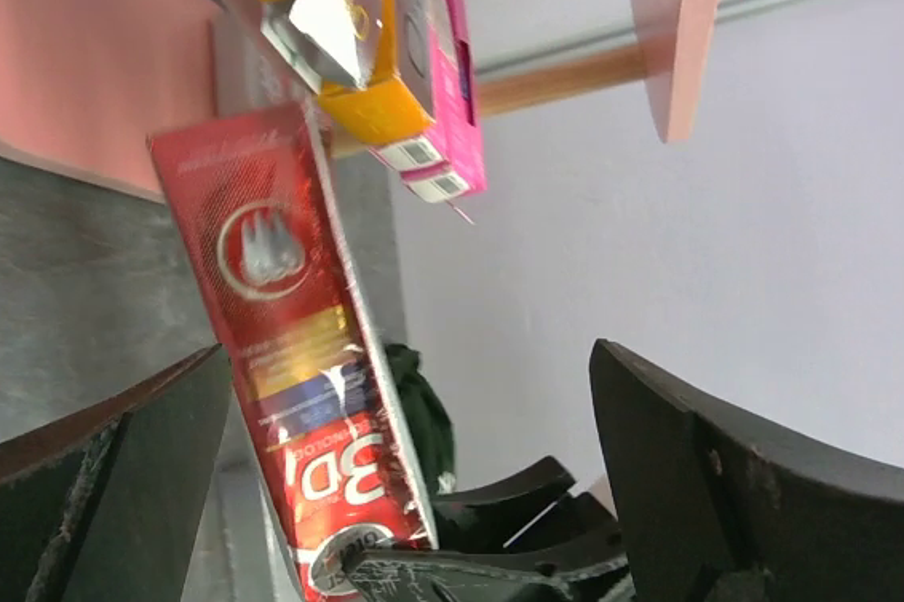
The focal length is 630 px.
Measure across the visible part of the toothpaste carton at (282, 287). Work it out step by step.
Actual size ≈ 17.1 cm
Endpoints: (226, 118), (369, 547)
Size in the image = sqrt((369 - 226)^2 + (547 - 118)^2) = 452 px
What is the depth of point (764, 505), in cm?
7.6
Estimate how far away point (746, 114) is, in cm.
79.8
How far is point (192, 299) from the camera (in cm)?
46.3
